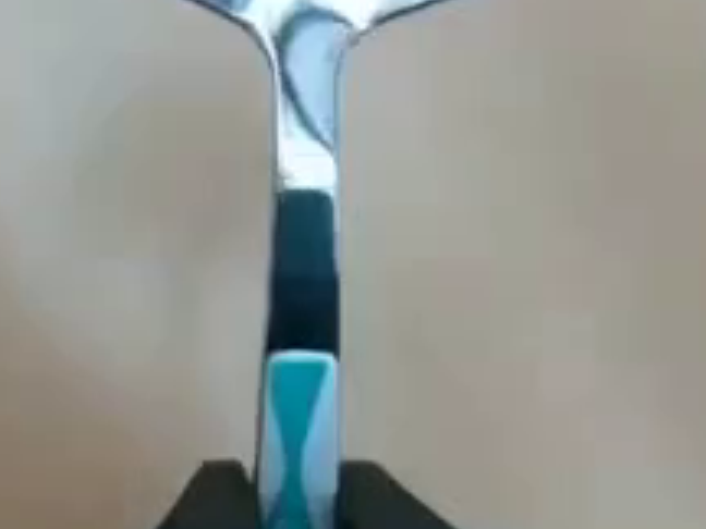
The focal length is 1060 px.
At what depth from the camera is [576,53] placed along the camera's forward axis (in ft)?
0.568

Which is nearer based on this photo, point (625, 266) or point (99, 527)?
point (99, 527)

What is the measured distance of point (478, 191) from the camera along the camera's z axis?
6.55 inches

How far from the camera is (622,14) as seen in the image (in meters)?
0.176

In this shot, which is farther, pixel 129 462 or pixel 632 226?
pixel 632 226

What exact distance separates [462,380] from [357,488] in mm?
65

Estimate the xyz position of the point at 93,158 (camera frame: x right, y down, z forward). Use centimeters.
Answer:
(-3.9, -1.6, 15.4)

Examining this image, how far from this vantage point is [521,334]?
0.164 metres

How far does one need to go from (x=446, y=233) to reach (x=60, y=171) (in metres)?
0.058

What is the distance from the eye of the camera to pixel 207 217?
15.7 cm

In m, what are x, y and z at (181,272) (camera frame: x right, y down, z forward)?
(-0.025, 0.001, 0.155)

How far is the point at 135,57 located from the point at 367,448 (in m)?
0.068

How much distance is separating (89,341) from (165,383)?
1.3 centimetres

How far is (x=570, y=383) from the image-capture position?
165 millimetres

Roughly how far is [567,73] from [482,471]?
0.063 meters

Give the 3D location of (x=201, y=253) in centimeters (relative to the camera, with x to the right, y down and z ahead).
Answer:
(-2.3, -0.2, 15.6)

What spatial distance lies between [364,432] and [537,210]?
43 mm

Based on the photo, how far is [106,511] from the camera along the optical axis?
0.147 m

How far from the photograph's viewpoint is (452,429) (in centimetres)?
16.0

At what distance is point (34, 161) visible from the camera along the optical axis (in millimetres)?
152
